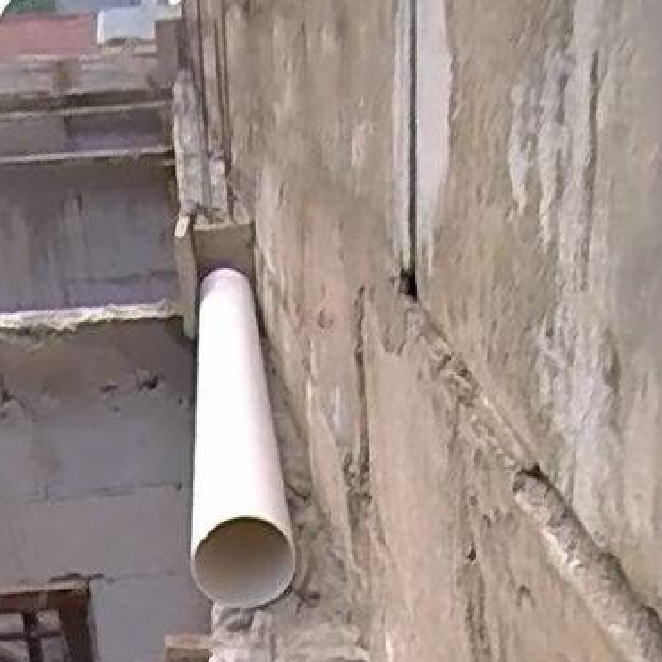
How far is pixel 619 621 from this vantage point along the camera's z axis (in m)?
0.26

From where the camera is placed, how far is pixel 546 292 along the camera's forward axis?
12.22 inches

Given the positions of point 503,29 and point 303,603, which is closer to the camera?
point 503,29

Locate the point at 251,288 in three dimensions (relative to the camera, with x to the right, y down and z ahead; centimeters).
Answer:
(-13.6, -7.1, 184.0)

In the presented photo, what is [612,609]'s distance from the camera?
0.880 ft

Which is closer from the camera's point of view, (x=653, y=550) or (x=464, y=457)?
(x=653, y=550)

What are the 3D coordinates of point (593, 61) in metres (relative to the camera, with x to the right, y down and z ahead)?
(0.060, -0.061, 0.261)

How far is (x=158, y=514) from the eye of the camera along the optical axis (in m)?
2.11

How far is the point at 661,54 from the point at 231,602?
0.76 m

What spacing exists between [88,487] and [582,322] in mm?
1950

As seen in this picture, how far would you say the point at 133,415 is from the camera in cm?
208.5

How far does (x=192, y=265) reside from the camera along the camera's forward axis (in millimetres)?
1837

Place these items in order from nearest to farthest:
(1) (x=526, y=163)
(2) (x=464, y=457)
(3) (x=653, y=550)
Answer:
(3) (x=653, y=550) < (1) (x=526, y=163) < (2) (x=464, y=457)

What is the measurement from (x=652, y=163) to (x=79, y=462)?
1.98 m

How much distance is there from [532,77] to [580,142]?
0.157ft

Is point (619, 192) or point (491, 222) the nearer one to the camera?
point (619, 192)

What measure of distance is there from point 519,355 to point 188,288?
1.53 meters

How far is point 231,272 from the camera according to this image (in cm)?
182.4

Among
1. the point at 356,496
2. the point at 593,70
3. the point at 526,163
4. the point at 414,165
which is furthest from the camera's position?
the point at 356,496

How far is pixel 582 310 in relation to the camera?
281 millimetres

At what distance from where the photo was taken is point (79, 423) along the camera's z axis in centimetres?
209.5

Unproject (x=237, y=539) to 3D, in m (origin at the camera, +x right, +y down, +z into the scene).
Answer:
(-0.079, 0.175, 0.891)
